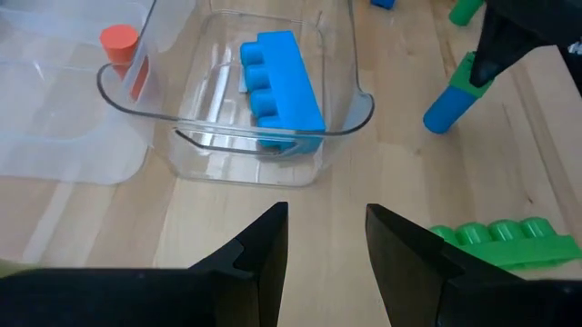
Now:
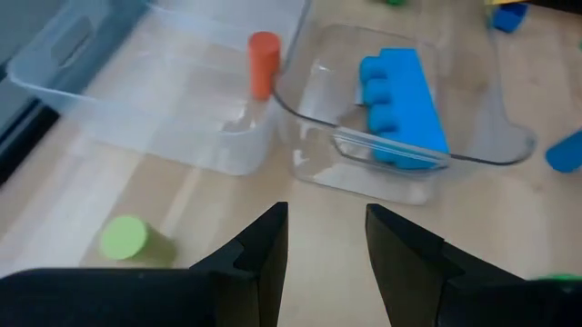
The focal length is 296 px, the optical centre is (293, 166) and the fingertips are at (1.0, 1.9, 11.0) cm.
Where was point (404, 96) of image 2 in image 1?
[281, 79]
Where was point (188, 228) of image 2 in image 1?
[58, 250]
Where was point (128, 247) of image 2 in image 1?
out of view
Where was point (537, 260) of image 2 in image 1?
[420, 218]
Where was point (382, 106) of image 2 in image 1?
[260, 92]
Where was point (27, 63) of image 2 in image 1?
out of view
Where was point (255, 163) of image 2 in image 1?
[133, 168]
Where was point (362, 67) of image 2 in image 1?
[241, 54]
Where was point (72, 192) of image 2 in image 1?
out of view
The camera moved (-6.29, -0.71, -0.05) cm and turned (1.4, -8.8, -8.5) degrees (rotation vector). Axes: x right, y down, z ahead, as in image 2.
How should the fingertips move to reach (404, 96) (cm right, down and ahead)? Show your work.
Match in image 1: (281, 79)
Lens distortion: small
Without the rotation = (281, 79) rotated by (-1.4, 8.8, 8.5) degrees = (339, 89)
Disparity in x = 339 − 404 = -65 px
Pixels from centre = 339 − 293 = 46 px
Depth = (focal length × move right − pixels from centre × move ahead) ÷ disparity = (296 × (-6.29) − 46 × (-0.05)) ÷ (-65) = (-1861.84 − (-2.3)) ÷ (-65) = -1859.54 ÷ (-65) = 28.6 cm
Right of the camera = (x − centre x) × depth ÷ focal length = (404 − 293) × 28.6 ÷ 296 = 10.7 cm
Down from the camera = (y − centre y) × depth ÷ focal length = (96 − 166) × 28.6 ÷ 296 = -6.8 cm
Offset = (right, down, depth) − fingertips = (10.7, -6.8, 28.6) − (1.0, 1.9, 11.0) = (9.7, -8.7, 17.6) cm
Would the fingertips close on that exact spot? no
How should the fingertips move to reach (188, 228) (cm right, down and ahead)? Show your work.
Match in image 1: (58, 250)
Lens distortion: small
Without the rotation = (58, 250) rotated by (-1.4, 8.8, 8.5) degrees = (114, 220)
Disparity in x = 114 − 188 = -74 px
Pixels from centre = 114 − 293 = -179 px
Depth = (focal length × move right − pixels from centre × move ahead) ÷ disparity = (296 × (-6.29) − (-179) × (-0.05)) ÷ (-74) = (-1861.84 − 8.95) ÷ (-74) = -1870.79 ÷ (-74) = 25.3 cm
Right of the camera = (x − centre x) × depth ÷ focal length = (188 − 293) × 25.3 ÷ 296 = -9.0 cm
Down from the camera = (y − centre y) × depth ÷ focal length = (228 − 166) × 25.3 ÷ 296 = 5.3 cm
Offset = (right, down, depth) − fingertips = (-9.0, 5.3, 25.3) − (1.0, 1.9, 11.0) = (-10.0, 3.4, 14.3) cm
Would the fingertips close on that exact spot? no
